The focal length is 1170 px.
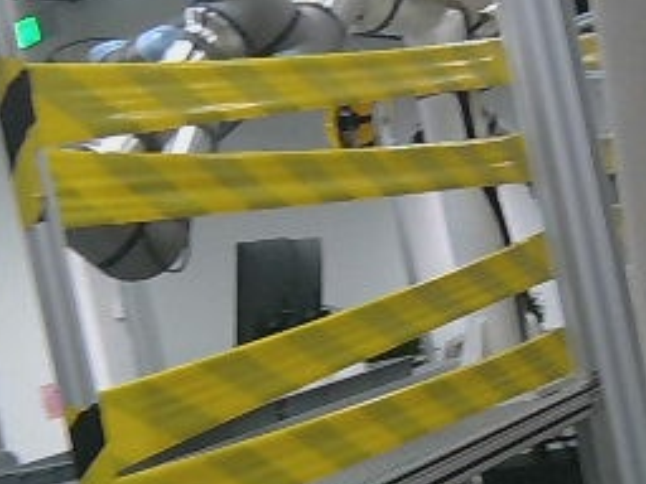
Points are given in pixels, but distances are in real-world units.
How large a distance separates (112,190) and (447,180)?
0.77m

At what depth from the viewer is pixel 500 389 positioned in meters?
2.06

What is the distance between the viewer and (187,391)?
4.830 ft

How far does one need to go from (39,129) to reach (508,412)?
103.7 centimetres

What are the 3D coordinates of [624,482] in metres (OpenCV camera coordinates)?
(0.242, 0.195, 0.917)

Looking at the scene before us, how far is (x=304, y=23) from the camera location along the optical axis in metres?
1.97

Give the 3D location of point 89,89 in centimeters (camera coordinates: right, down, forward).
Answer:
(-27.1, -17.9, 144.5)

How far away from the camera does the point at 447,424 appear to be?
189.9cm

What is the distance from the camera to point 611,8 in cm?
87.2

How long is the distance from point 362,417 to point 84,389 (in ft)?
1.75

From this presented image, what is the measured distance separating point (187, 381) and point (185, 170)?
0.904 ft

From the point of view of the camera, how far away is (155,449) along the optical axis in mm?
1419

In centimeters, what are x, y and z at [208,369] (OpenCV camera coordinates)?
(-14.3, 16.2, 150.8)

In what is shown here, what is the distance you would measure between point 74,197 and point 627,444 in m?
0.75

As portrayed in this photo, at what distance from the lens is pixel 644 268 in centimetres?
86.5

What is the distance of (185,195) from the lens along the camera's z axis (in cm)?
154.1

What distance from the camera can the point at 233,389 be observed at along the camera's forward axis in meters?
1.54
